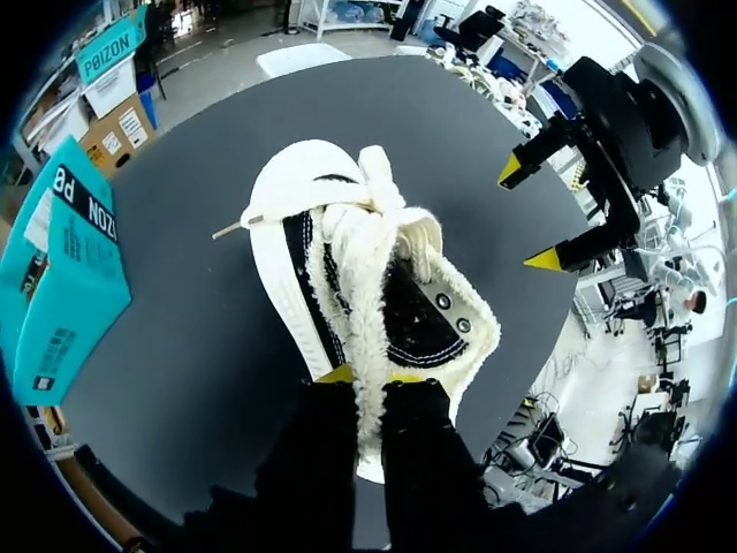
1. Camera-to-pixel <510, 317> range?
29.2 centimetres
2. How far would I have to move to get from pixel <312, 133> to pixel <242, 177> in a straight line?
12.3 centimetres
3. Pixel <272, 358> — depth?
21.6 centimetres
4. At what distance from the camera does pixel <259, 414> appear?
19.5 centimetres
